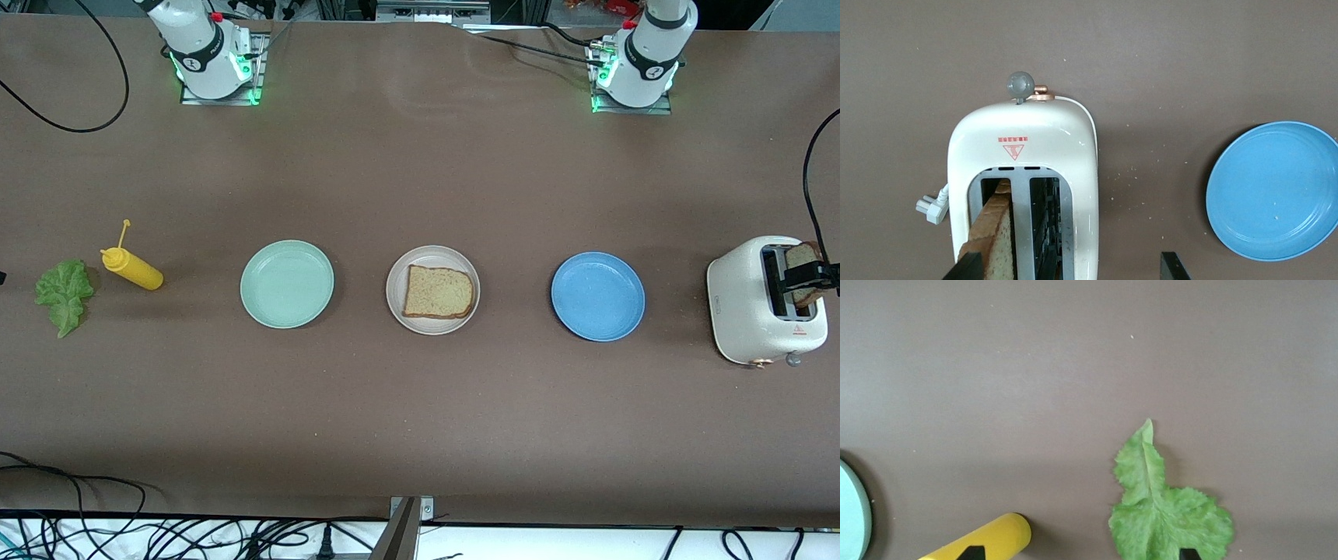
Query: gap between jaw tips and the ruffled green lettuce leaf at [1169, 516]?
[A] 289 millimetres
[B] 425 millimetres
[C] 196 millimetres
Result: C
